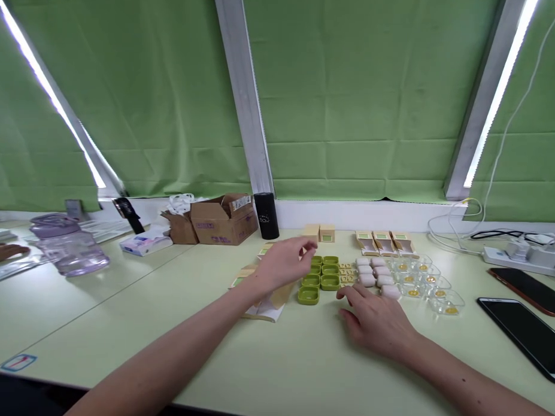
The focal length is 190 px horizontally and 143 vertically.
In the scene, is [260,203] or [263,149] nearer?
[260,203]

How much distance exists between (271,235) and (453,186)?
729 mm

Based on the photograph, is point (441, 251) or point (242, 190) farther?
point (242, 190)

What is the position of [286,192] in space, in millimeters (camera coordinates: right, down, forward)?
(41, -91, 857)

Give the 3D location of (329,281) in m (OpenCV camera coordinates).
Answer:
(0.124, 0.234, 0.443)

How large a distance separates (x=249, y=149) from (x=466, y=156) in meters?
0.786

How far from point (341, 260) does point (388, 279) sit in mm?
152

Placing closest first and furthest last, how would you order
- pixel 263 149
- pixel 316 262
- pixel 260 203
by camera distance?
pixel 316 262 < pixel 260 203 < pixel 263 149

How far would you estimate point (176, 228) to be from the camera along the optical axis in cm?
76.7

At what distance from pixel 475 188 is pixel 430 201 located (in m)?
0.149

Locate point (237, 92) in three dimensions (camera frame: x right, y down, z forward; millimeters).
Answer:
(-128, -515, 686)

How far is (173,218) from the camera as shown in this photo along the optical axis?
2.463ft

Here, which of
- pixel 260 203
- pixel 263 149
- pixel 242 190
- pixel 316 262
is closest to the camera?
pixel 316 262

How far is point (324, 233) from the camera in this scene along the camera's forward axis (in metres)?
0.640

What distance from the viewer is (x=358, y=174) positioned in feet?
2.355

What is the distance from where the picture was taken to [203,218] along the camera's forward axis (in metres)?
0.689

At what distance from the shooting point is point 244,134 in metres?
0.752

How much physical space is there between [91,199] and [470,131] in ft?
5.278

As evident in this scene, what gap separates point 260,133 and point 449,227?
841mm

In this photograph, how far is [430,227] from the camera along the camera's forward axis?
61.9cm

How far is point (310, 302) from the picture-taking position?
1.294ft

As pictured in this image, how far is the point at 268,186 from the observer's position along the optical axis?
2.724 ft
